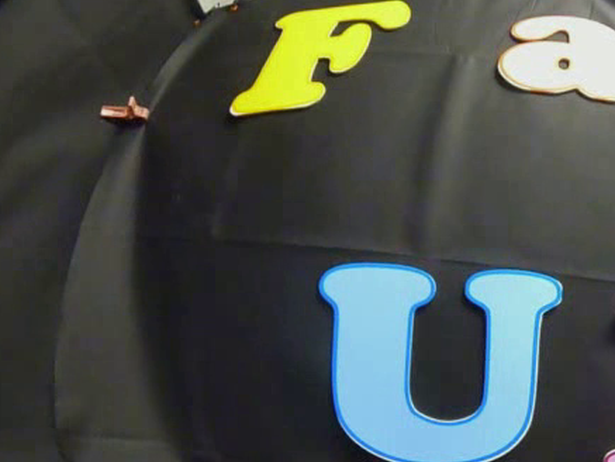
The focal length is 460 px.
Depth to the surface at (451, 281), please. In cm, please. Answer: 58.2 cm
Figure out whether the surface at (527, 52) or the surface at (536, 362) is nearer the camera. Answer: the surface at (536, 362)
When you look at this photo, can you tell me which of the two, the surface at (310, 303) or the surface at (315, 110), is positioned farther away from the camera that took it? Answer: the surface at (315, 110)
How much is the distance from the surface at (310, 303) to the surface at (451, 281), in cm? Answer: 20.7 cm
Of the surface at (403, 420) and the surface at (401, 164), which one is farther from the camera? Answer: the surface at (401, 164)
